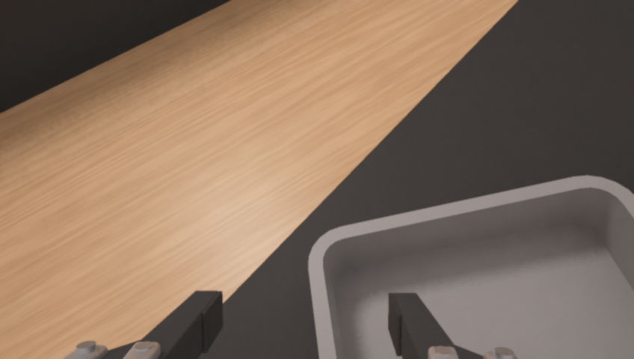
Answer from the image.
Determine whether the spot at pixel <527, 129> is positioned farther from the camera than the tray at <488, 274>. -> Yes
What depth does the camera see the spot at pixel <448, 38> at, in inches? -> The camera is 13.2 inches from the spot at pixel <448, 38>.
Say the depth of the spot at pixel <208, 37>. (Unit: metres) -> That's 0.407 metres.
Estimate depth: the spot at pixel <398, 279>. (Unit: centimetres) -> I'd estimate 21.6 centimetres.
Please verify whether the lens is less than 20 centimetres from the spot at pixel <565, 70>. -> No
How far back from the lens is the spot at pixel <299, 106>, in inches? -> 12.6 inches, roughly.
